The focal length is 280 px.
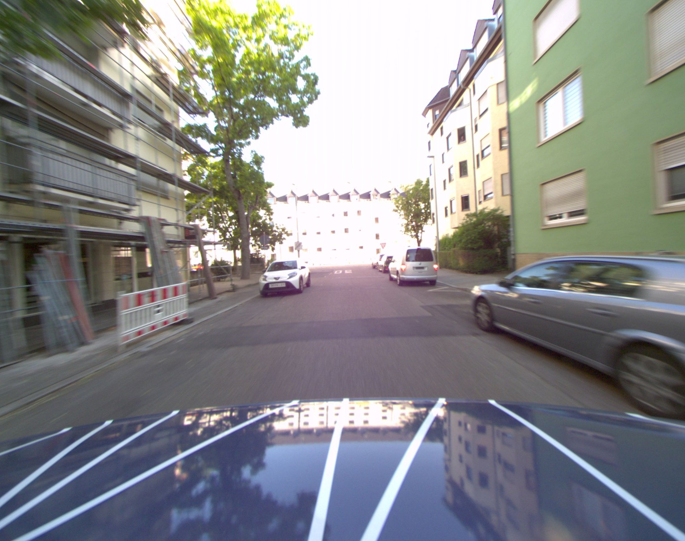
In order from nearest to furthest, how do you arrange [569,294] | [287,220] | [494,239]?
[569,294], [494,239], [287,220]

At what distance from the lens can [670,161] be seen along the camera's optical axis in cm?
594

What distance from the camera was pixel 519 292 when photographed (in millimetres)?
4489

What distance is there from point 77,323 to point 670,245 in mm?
12623

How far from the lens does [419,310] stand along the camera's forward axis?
801cm

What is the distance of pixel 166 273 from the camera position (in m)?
8.93

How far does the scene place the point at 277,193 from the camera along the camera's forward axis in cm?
5288

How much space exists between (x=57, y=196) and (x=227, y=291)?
8.11 m

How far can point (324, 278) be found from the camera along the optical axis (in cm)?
2030

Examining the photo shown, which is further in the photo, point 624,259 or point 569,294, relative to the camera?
point 624,259

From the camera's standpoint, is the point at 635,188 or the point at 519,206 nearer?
the point at 635,188

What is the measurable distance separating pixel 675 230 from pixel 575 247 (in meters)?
2.72

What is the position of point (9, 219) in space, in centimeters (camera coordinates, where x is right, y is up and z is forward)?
(-787, 121, 677)

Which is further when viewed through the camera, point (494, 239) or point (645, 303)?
point (494, 239)

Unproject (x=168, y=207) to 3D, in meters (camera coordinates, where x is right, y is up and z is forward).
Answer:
(-7.81, 2.84, 12.77)

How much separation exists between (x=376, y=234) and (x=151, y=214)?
159ft

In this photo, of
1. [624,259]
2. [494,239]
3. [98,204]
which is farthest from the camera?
[494,239]

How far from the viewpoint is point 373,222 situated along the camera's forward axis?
52.4 metres

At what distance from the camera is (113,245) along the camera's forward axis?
9.84 m

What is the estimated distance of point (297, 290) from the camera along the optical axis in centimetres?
1168

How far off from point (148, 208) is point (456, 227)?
20.9 metres

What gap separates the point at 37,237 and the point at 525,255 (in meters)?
14.7

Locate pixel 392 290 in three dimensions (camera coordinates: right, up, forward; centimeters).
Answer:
(220, -85, 1253)
